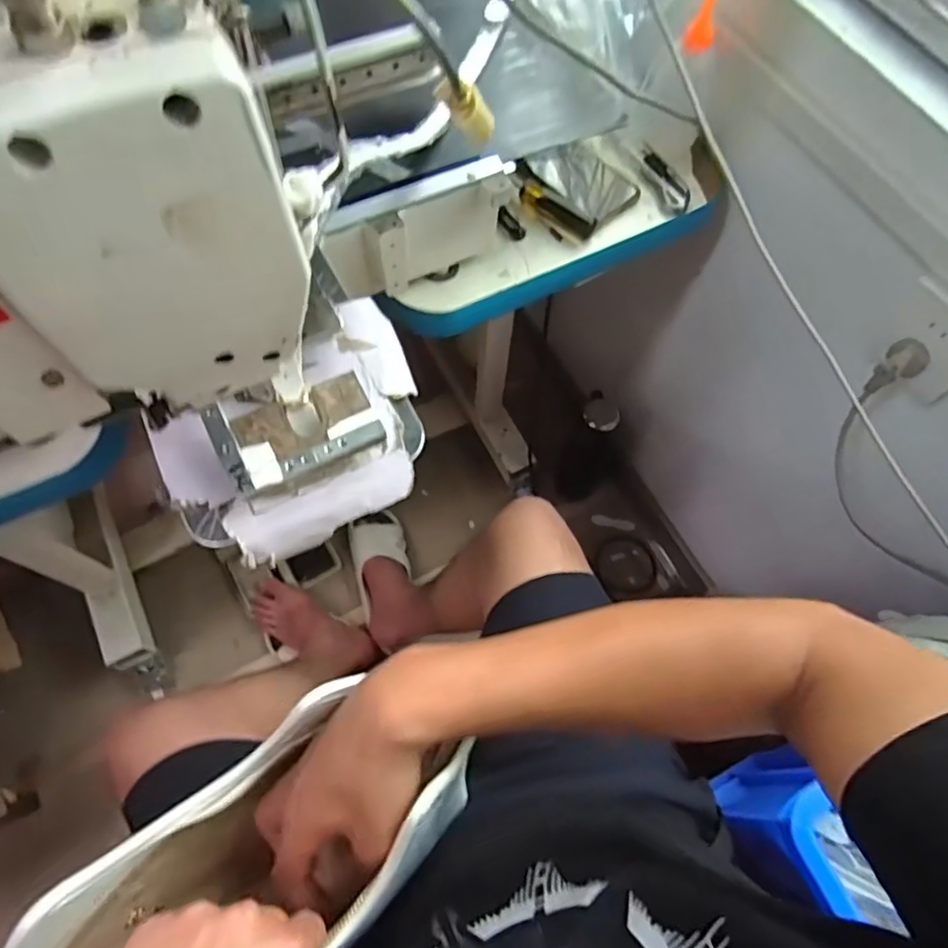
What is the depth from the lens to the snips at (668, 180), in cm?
69.0
